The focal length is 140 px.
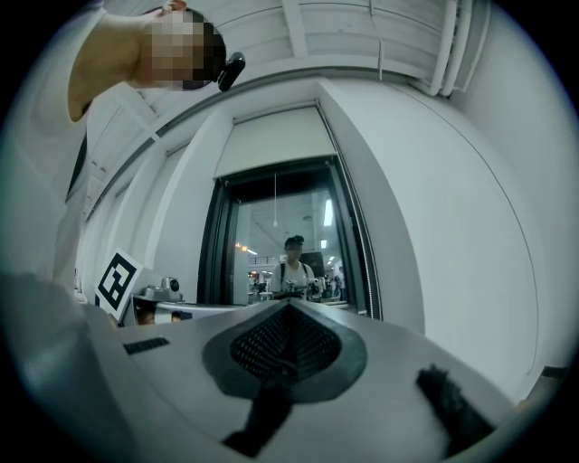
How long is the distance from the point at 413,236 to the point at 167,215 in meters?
0.79

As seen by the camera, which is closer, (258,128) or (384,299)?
(384,299)

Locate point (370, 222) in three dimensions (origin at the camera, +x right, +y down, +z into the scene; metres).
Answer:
(0.298, -0.035, 0.466)

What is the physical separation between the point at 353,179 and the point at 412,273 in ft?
1.56

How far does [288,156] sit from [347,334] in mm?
780

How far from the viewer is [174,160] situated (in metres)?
0.98

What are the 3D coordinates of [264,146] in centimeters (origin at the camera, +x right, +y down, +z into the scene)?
(-16.0, -52.8, 75.8)

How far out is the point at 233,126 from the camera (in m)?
0.98

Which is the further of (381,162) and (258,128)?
(258,128)

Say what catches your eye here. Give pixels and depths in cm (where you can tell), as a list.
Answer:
- covering (276,140): 76.5 cm
- thin cord (275,201)

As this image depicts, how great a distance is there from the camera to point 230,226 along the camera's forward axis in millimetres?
813

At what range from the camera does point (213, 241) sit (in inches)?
25.90

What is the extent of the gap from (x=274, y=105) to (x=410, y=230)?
1319mm

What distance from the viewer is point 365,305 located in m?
0.44

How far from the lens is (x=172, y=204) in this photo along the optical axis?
454 mm

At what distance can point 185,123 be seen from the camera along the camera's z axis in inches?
35.43

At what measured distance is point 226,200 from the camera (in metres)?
0.79

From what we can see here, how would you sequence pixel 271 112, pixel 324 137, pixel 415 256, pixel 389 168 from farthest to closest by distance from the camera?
pixel 271 112 > pixel 324 137 > pixel 389 168 > pixel 415 256
